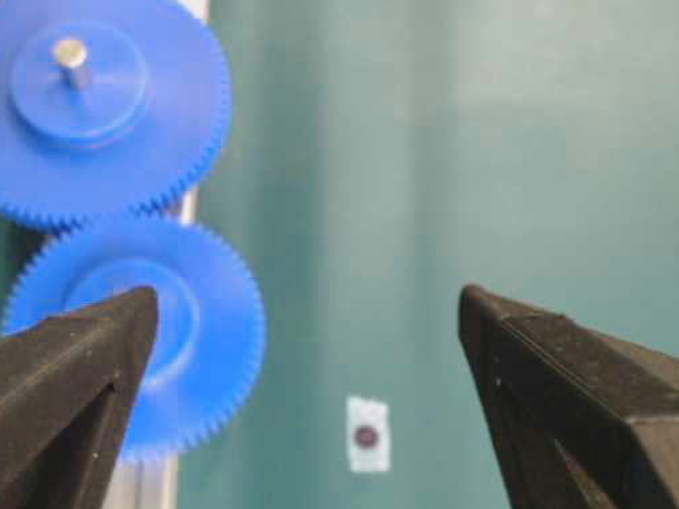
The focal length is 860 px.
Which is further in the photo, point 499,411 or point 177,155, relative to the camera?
point 177,155

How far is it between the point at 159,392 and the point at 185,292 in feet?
0.124

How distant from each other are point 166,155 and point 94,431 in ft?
0.722

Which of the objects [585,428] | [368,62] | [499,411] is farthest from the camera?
[368,62]

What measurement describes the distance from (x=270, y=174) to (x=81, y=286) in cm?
12.7

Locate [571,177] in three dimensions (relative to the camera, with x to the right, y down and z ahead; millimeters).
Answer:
(115, -38, 426)

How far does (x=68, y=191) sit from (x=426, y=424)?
0.587 feet

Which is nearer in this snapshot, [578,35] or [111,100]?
[111,100]

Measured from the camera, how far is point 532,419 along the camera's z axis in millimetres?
136

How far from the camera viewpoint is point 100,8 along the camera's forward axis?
0.359 m

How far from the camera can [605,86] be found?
1.463 feet

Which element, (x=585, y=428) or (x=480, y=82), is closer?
(x=585, y=428)

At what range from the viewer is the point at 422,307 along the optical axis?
1.298 feet

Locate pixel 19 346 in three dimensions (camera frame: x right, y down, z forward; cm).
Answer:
(-4.7, 1.3, 12.4)

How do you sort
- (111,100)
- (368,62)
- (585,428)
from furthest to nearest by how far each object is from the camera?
(368,62)
(111,100)
(585,428)

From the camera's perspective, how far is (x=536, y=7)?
1.505ft

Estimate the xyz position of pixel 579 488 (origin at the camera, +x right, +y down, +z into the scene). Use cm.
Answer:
(3.6, 3.5, 12.8)

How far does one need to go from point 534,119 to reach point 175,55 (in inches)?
7.28

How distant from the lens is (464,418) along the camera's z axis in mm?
375

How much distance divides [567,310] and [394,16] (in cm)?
17.6

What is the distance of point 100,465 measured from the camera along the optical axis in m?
0.137

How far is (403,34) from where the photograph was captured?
0.446 m

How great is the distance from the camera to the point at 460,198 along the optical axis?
0.417m
